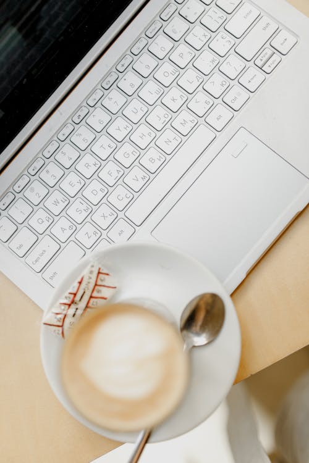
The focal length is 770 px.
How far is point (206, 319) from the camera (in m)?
0.59
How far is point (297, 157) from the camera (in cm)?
59.9
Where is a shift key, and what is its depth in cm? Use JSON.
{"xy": [256, 38], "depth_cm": 59.8}
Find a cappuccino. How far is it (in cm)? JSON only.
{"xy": [124, 367], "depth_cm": 54.6}
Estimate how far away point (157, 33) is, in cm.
60.6
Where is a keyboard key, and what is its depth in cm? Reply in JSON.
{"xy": [169, 175], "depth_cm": 60.3}
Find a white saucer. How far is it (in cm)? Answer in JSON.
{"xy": [174, 294], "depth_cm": 60.8}
